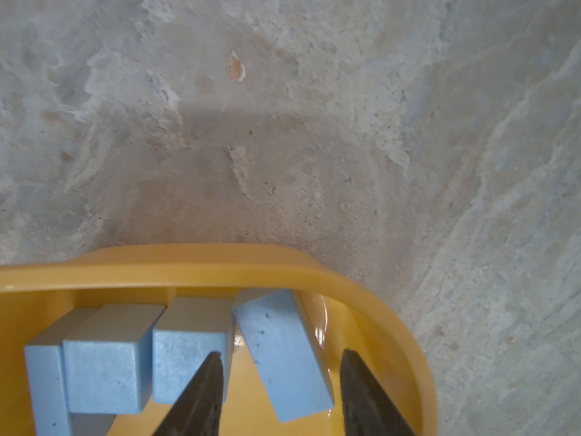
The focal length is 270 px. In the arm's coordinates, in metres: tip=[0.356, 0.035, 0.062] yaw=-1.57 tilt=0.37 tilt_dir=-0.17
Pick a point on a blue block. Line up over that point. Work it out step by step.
Blue block: at (270, 315)
Where the gripper would land: (280, 326)
Error right in the picture ≈ -0.005 m
Error up in the picture ≈ 0.004 m
Picture right, in the arm's axes = (cos(yaw), sin(yaw)) = (cos(-1.57), sin(-1.57)) = (0.001, -1.000)
Picture up, in the arm's axes = (-sin(yaw), cos(yaw)) = (1.000, 0.001)
Move = error right × picture right + error up × picture up = -0.005 × (0.001, -1.000) + 0.004 × (1.000, 0.001) = (0.004, 0.005) m
Goal = tip + move = (0.356, 0.035) + (0.004, 0.005) = (0.360, 0.040) m
Length of the move = √(0.004² + 0.005²) = 0.006 m
Lined up before moving (within 0.02 m)? 0.006 < 0.02, so yes
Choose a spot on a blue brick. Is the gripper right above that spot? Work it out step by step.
Blue brick: at (108, 347)
Where the gripper would land: (280, 326)
Error right in the picture ≈ -0.068 m
Error up in the picture ≈ -0.003 m
Picture right, in the arm's axes = (cos(yaw), sin(yaw)) = (cos(-1.57), sin(-1.57)) = (0.001, -1.000)
Picture up, in the arm's axes = (-sin(yaw), cos(yaw)) = (1.000, 0.001)
Move = error right × picture right + error up × picture up = -0.068 × (0.001, -1.000) + (-0.003) × (1.000, 0.001) = (-0.003, 0.068) m
Goal = tip + move = (0.356, 0.035) + (-0.003, 0.068) = (0.353, 0.103) m
Length of the move = √((-0.003)² + 0.068²) = 0.068 m
Lined up (within 0.02 m)? 0.068 ≥ 0.02, so no
